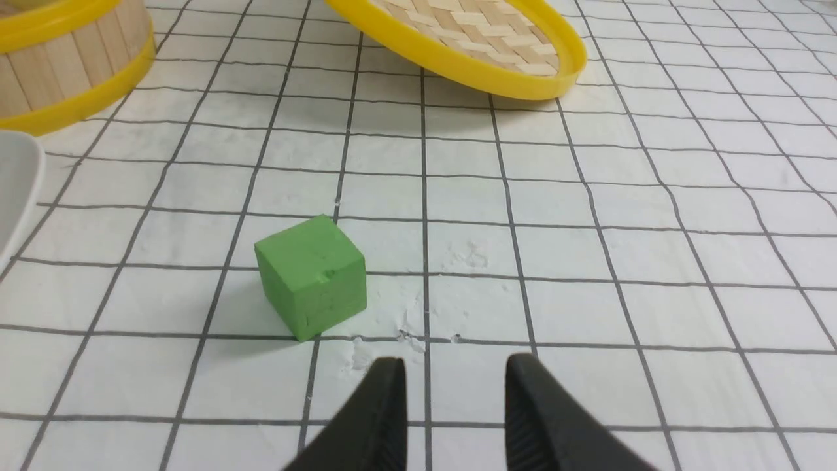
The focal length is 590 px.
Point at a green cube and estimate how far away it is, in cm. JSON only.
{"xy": [310, 278], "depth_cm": 23.9}
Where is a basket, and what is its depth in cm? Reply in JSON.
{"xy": [66, 59], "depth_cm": 34.2}
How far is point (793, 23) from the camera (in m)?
0.53
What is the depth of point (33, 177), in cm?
28.7
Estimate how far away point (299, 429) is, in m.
0.23
